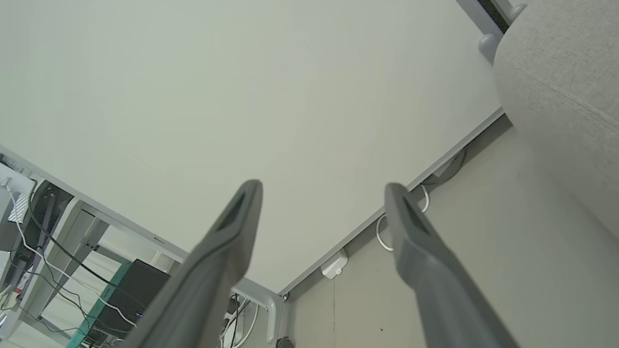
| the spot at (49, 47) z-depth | 68.1 centimetres. |
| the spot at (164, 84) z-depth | 71.6 centimetres. |
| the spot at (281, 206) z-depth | 88.2 centimetres. |
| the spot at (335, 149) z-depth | 78.6 centimetres. |
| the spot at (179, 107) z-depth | 74.3 centimetres. |
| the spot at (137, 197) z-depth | 87.9 centimetres. |
